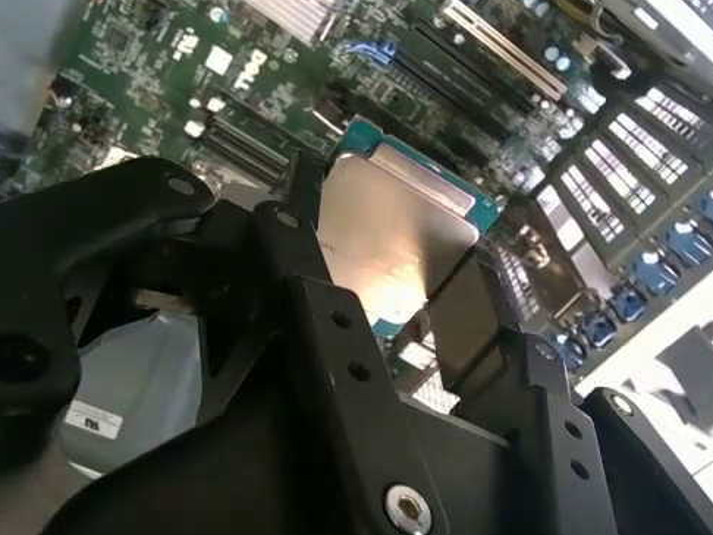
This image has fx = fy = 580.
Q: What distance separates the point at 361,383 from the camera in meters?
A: 0.077
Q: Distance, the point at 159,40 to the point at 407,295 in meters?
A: 0.259
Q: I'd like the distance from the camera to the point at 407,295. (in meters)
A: 0.156
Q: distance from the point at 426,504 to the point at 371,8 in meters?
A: 0.309
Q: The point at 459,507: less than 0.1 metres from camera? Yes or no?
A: Yes
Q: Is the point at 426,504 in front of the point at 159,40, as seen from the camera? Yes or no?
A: Yes
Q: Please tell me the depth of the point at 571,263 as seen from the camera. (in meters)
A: 0.316
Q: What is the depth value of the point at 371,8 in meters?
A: 0.321
